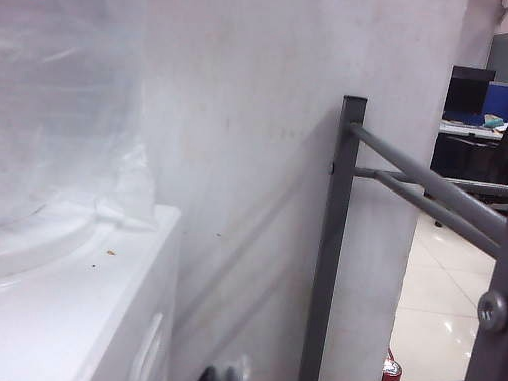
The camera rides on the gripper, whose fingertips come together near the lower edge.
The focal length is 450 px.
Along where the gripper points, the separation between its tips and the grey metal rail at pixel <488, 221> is 8 centimeters.
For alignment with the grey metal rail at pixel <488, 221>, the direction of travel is right.
